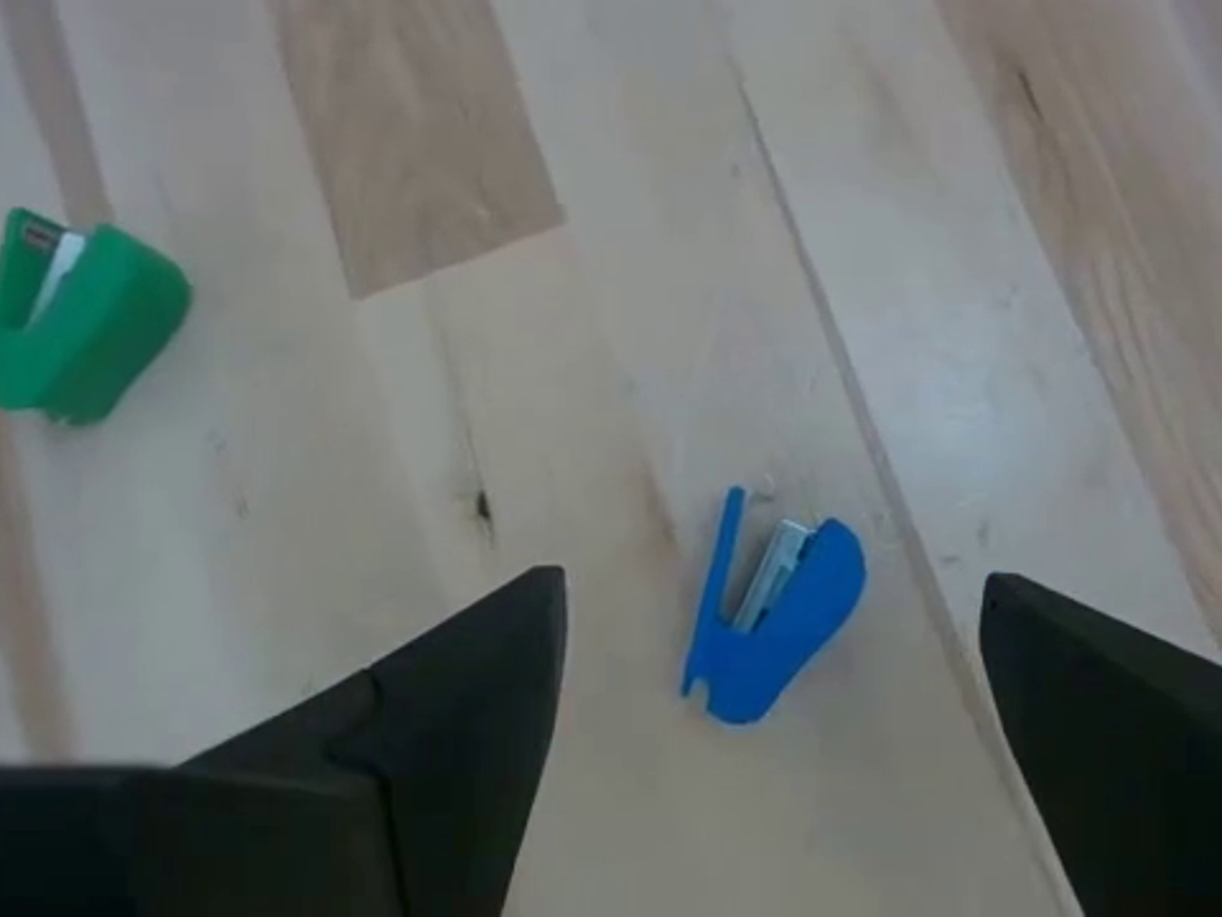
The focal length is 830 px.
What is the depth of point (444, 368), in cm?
16.5
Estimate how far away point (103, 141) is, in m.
0.176
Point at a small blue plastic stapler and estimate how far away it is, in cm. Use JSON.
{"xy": [765, 607], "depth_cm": 14.2}
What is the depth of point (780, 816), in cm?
15.0
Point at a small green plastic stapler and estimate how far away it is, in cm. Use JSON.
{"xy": [77, 314], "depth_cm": 15.4}
